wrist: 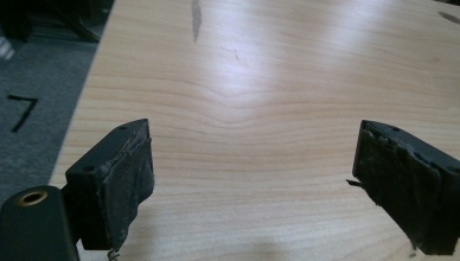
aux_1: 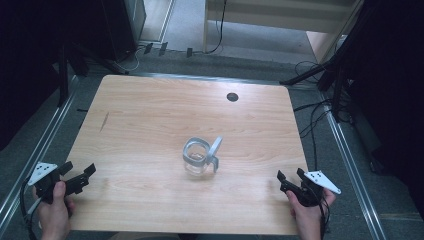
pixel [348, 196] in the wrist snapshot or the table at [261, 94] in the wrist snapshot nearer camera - Pixel [348, 196] in the wrist snapshot
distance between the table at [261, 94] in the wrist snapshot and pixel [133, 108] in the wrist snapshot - 9.0cm
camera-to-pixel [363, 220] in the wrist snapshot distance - 13.9cm
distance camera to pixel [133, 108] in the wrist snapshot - 15.2cm
